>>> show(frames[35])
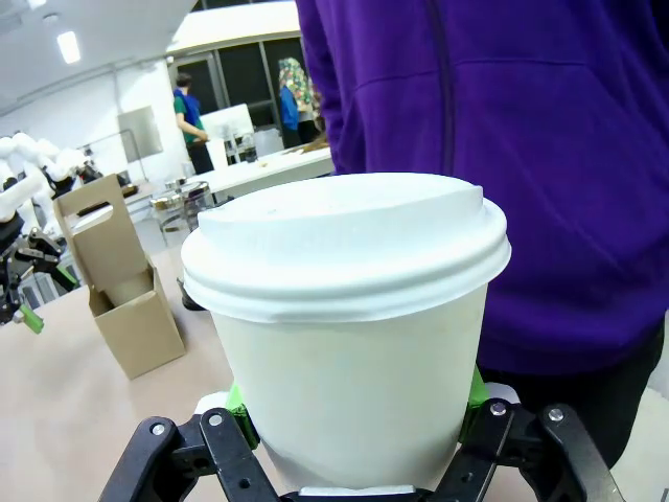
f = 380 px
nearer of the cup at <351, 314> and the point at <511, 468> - The cup at <351, 314>
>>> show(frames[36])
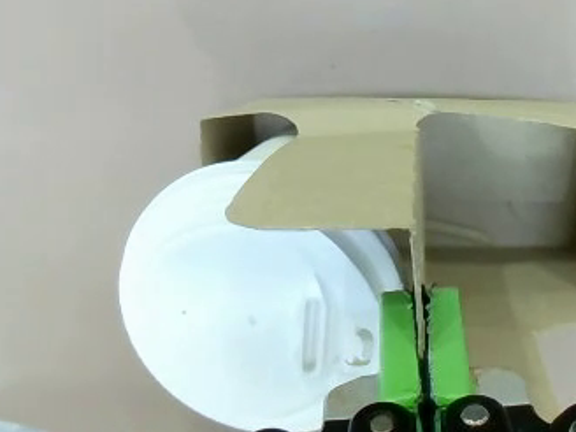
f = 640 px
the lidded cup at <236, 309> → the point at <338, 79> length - 18.8 centimetres
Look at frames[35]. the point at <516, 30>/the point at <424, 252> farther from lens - The point at <516, 30>
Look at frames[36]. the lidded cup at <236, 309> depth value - 18.9 centimetres
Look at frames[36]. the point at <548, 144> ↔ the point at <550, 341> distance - 11.9 centimetres
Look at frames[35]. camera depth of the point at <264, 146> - 484.6 centimetres
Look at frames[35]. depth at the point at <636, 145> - 17.1 centimetres
